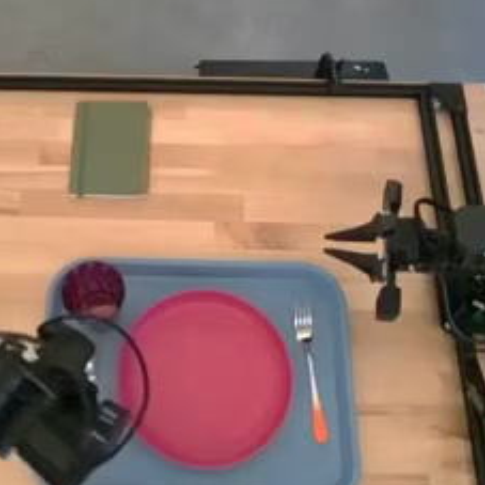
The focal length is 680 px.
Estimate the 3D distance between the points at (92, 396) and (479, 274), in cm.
51.4
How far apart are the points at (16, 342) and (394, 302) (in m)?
0.476
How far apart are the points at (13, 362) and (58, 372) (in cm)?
12.2
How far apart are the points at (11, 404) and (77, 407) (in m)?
0.159
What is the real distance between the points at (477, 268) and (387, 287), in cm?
11.6
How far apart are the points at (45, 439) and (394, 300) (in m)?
0.472
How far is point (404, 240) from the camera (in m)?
0.840
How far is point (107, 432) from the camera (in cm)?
75.5
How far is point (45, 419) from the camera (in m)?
0.666
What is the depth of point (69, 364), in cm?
75.6
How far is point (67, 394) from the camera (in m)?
0.763
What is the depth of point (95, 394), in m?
0.793
